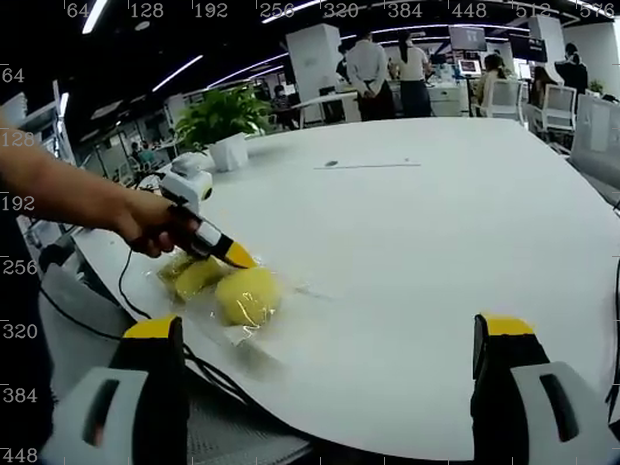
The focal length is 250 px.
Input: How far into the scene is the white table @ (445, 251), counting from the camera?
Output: 0.296 meters
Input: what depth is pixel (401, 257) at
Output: 0.316 meters
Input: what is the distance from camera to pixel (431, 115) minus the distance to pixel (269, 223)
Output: 1.949 meters
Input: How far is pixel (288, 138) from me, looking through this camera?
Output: 1.134 meters
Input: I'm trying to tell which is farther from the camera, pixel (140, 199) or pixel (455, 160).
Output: pixel (455, 160)
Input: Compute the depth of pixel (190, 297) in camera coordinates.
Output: 0.351 meters
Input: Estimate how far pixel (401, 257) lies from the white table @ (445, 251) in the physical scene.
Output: 0.063 meters
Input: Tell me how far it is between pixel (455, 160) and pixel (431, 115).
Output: 2.516 meters
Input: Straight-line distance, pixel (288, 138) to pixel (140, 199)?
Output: 0.970 meters
